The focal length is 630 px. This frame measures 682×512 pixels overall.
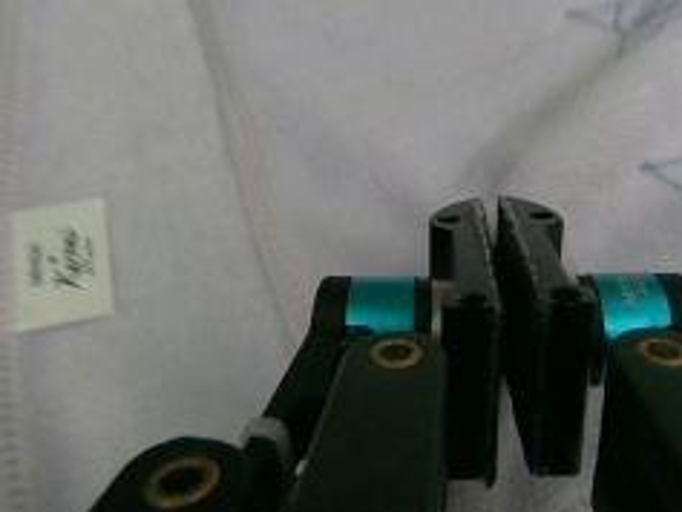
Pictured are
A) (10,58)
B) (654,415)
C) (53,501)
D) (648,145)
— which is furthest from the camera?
(10,58)

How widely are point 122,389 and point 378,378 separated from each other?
0.073m

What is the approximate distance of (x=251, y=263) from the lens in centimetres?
13.5

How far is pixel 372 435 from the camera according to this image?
0.059 meters

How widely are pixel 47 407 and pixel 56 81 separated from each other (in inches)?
3.38

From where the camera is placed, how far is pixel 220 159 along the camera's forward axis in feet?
0.492

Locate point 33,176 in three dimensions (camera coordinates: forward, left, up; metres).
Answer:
(0.154, 0.070, 0.019)

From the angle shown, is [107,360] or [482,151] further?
[482,151]

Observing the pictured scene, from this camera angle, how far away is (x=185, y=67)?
16.4 centimetres

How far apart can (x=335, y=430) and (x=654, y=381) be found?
0.108 feet

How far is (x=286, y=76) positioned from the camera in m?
0.168

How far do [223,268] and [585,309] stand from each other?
3.25 inches

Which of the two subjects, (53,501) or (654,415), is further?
(53,501)

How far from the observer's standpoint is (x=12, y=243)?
146mm

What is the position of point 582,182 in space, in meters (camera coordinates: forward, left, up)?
(0.138, -0.056, 0.017)

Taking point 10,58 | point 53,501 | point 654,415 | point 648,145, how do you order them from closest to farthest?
1. point 654,415
2. point 53,501
3. point 648,145
4. point 10,58

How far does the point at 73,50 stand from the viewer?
6.80 inches

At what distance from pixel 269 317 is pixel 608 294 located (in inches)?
2.75

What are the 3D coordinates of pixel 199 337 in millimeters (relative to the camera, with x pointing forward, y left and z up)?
(128, 27, -16)

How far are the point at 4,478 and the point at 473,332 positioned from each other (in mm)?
92

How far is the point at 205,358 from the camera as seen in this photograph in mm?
126

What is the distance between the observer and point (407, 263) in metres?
0.137

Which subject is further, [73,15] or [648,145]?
[73,15]
